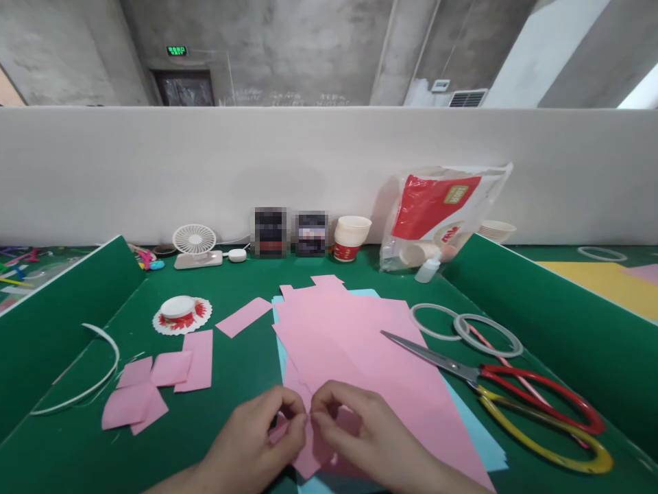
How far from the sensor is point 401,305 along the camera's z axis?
465mm

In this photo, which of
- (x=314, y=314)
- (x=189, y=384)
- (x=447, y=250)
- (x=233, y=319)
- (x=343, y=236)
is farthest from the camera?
(x=447, y=250)

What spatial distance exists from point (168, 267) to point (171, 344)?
0.855 feet

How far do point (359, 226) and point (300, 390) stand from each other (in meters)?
0.39

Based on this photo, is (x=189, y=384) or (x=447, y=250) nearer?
(x=189, y=384)

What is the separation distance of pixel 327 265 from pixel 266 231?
0.629 ft

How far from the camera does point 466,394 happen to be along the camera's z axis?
0.32 metres

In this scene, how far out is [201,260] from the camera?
0.49 meters

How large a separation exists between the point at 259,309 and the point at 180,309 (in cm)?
13.8

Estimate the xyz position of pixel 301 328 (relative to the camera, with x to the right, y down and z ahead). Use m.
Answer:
(-0.048, 0.182, 0.370)

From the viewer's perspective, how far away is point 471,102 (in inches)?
175.47

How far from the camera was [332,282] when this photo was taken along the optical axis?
0.50 meters

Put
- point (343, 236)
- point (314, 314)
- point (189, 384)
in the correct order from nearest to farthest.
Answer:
point (189, 384), point (314, 314), point (343, 236)

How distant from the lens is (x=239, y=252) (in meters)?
0.53

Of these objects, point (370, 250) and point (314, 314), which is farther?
point (370, 250)

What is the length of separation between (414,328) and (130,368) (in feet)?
1.48

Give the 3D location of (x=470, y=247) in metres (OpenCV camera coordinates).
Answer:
(0.274, 0.001, 0.510)

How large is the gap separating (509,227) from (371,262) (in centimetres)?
33.6

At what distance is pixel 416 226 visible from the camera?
1.591ft

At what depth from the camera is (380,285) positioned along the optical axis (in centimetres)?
51.8

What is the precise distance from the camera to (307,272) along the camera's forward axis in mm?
527

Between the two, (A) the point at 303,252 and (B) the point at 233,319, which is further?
(A) the point at 303,252

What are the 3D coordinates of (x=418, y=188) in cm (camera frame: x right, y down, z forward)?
(15.5, -13.7, 44.1)
